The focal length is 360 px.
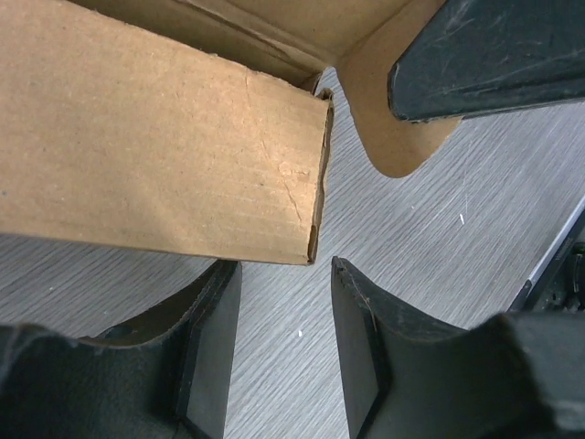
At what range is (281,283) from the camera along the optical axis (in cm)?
19.8

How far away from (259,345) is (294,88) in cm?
13.9

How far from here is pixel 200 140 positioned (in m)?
0.086

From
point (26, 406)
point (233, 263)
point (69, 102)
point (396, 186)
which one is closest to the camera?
point (26, 406)

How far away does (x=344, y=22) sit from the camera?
87 mm

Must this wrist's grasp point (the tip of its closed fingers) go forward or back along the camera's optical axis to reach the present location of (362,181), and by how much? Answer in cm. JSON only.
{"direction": "forward", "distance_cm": 7.9}

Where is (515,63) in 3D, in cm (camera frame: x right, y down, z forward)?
(4.5, -3.2, 7.3)

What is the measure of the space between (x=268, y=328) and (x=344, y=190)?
0.304ft

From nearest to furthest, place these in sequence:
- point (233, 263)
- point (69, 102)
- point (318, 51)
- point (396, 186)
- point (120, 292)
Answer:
point (69, 102)
point (318, 51)
point (233, 263)
point (120, 292)
point (396, 186)

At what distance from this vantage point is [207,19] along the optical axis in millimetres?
90

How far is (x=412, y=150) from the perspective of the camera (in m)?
0.092

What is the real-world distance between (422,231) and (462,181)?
60 millimetres

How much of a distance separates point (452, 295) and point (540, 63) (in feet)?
0.743

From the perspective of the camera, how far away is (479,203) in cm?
28.7

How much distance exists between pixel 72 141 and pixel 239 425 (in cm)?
16.3

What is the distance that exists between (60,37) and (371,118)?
0.073 meters

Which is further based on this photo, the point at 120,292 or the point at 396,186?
the point at 396,186

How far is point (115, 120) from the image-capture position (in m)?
0.081

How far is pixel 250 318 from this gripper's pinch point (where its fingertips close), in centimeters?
5.4

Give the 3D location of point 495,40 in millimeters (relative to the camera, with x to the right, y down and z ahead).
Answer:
(42, -37, 73)

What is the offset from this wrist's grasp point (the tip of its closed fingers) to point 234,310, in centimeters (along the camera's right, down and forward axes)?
(-1.9, 1.5, -1.6)

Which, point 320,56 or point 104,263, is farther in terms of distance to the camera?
point 104,263

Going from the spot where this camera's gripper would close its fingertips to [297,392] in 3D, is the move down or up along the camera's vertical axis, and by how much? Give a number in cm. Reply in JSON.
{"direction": "down", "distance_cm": 7.8}

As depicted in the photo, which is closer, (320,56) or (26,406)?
(26,406)

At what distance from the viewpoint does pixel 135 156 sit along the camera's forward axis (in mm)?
84

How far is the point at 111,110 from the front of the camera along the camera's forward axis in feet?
0.263

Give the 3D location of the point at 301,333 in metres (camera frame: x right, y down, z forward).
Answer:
(0.004, 0.063, 0.203)
